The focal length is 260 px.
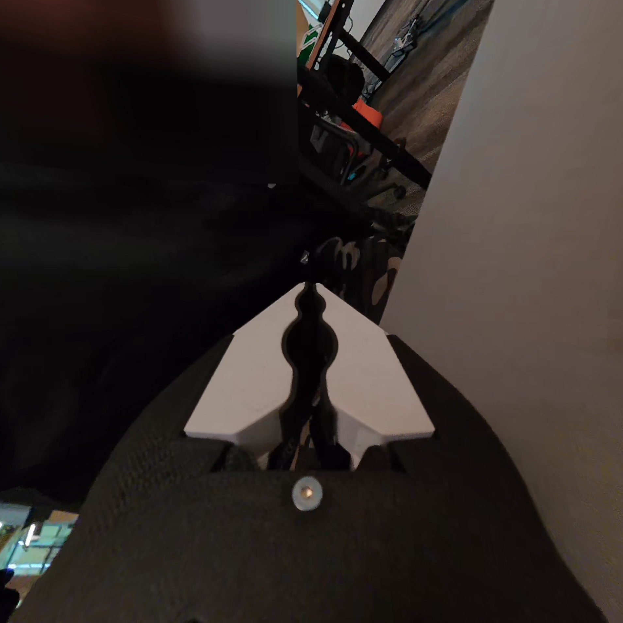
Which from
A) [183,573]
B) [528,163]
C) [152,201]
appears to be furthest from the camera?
[152,201]

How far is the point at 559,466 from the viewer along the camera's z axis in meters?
0.086

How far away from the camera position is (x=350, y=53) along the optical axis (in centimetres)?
309.4

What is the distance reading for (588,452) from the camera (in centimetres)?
8.1

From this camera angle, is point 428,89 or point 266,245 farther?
point 428,89

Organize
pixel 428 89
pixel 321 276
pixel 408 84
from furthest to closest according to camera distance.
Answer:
pixel 408 84, pixel 428 89, pixel 321 276

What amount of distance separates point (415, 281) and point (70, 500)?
12.24 inches

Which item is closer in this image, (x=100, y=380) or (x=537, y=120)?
(x=537, y=120)

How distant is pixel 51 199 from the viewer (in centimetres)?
21.4

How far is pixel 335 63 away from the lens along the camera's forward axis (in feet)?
7.805

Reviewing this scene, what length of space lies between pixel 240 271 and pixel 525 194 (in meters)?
0.220

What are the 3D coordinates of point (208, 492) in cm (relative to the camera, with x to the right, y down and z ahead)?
(-1.9, 3.4, 4.9)

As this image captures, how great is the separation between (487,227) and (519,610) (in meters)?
0.153

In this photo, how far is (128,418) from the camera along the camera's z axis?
0.715 ft

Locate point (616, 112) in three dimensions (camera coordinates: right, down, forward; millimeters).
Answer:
(128, -83, 110)

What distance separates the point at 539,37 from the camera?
0.534 feet

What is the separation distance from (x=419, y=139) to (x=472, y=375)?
1.984 m

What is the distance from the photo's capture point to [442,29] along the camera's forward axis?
1959mm

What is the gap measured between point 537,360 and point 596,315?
0.077 ft

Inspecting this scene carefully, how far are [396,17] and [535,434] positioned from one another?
478.6 cm

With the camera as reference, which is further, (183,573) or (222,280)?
(222,280)

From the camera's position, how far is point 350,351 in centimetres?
8.8

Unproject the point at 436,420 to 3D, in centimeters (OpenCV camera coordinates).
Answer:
(3.2, 2.8, 6.7)
